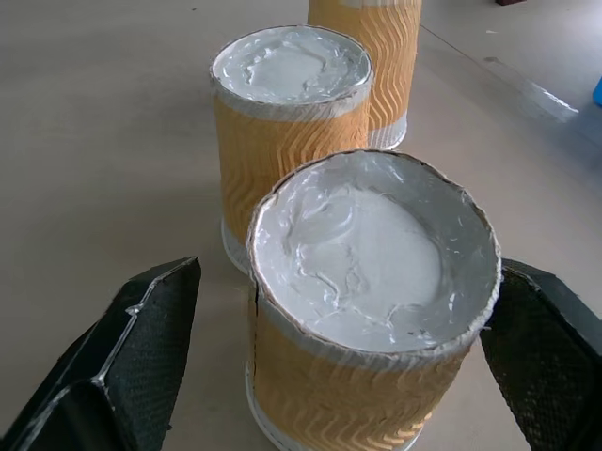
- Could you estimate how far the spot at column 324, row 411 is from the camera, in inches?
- 3.3 in or so.
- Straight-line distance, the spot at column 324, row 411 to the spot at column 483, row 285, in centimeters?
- That's roughly 4.5 cm.
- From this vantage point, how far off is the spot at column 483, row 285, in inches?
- The camera is 2.8 in from the spot at column 483, row 285.
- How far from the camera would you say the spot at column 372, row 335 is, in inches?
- The depth is 2.7 in.
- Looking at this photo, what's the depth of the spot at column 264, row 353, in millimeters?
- Depth: 86 mm.
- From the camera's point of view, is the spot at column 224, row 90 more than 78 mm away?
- Yes.
